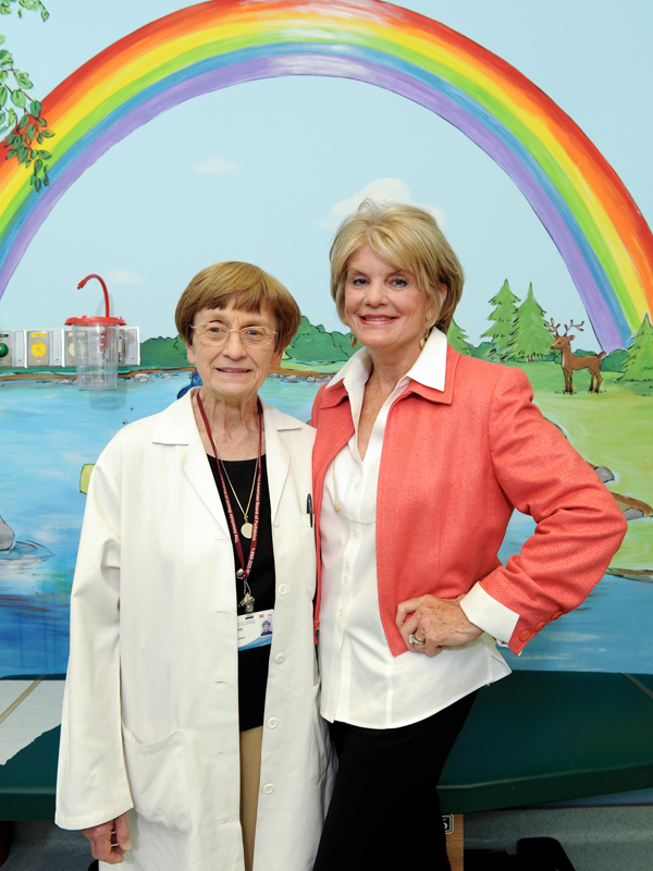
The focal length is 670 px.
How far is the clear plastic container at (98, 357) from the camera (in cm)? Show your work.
Endpoints: (95, 325), (95, 390)
Actual size ≈ 24.4 cm
Size in pixels = 390 − 325 = 65 px
Depth = focal length × actual size / size in pixels = 670 × 24.4 / 65 = 251.5 cm
